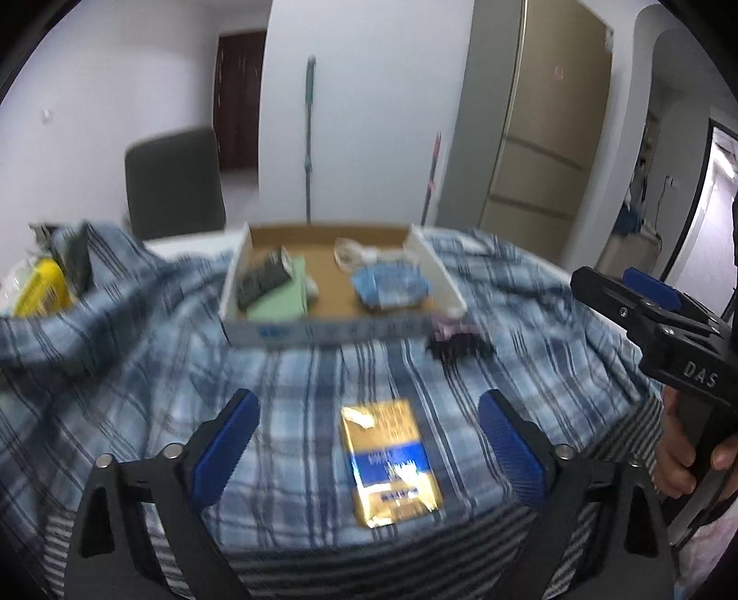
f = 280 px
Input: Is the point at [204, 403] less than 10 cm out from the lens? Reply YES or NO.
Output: NO
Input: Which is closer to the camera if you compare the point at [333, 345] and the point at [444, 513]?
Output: the point at [444, 513]
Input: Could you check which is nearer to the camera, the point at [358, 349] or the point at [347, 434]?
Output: the point at [347, 434]
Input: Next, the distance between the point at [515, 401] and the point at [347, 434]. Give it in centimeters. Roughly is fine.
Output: 17 cm
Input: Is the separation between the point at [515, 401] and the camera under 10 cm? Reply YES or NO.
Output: NO
